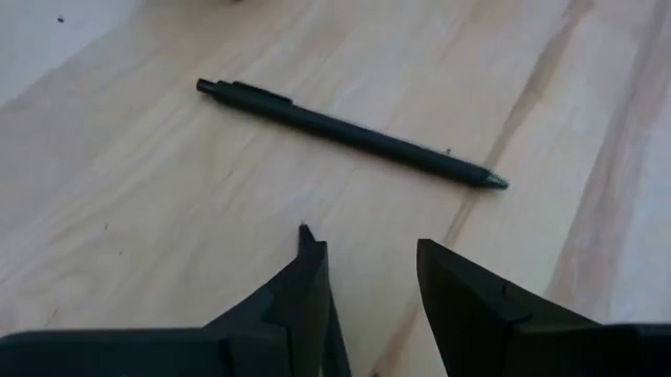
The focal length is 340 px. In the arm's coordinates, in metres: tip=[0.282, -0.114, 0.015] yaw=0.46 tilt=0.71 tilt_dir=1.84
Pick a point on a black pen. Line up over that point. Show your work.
Black pen: at (351, 133)
Where the gripper would land: (352, 263)
Error right in the image ≈ 0.000 m
Error up in the image ≈ 0.056 m
Image right, in the arm's axes = (cos(yaw), sin(yaw)) = (cos(0.46), sin(0.46)) = (0.896, 0.444)
Image up, in the arm's axes = (-sin(yaw), cos(yaw)) = (-0.444, 0.896)
Move = error right × image right + error up × image up = 0.000 × (0.896, 0.444) + 0.056 × (-0.444, 0.896) = (-0.025, 0.050) m
Goal = tip + move = (0.282, -0.114) + (-0.025, 0.050) = (0.257, -0.064) m
Length of the move = √((-0.025)² + 0.050²) = 0.056 m
Already lined up (within 0.02 m)? 0.056 ≥ 0.02, so no
